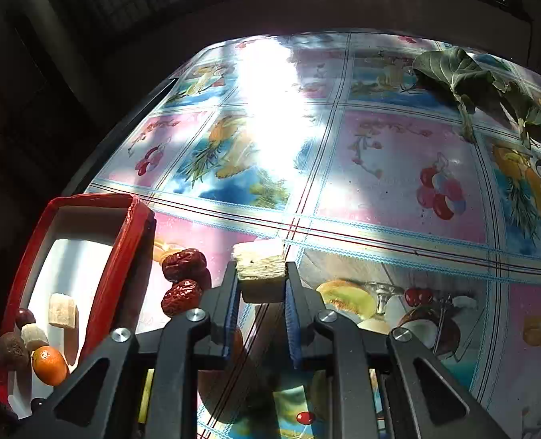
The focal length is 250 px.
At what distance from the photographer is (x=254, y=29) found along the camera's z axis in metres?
0.94

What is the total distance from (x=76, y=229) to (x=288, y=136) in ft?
0.86

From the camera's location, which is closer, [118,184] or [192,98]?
[118,184]

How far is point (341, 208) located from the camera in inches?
6.36

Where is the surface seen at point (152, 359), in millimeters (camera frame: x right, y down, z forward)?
(-38, 47, 65)

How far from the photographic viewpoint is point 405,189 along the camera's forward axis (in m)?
0.16

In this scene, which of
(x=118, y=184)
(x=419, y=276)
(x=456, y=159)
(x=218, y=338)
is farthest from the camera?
(x=118, y=184)

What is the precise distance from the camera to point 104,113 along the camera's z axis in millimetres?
1389

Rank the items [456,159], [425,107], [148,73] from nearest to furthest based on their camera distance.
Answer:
[456,159]
[425,107]
[148,73]

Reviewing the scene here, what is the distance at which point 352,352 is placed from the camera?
0.208 feet

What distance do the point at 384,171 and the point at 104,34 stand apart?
2.13 meters

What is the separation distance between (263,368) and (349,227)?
0.10m

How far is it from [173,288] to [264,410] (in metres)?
0.09

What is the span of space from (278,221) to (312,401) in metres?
0.12

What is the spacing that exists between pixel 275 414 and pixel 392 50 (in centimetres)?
41.6

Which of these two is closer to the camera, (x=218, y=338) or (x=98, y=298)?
(x=218, y=338)

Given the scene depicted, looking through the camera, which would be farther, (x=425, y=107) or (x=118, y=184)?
(x=118, y=184)

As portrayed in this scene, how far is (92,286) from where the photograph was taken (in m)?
0.17

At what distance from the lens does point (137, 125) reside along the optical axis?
0.34 meters

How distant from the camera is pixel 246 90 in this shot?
290 mm

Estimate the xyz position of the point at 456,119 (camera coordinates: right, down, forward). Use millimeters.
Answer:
(188, -96, 178)

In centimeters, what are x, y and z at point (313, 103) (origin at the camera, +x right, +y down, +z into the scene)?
(4.6, -12.2, 23.7)

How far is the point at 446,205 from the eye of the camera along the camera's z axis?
0.14 m
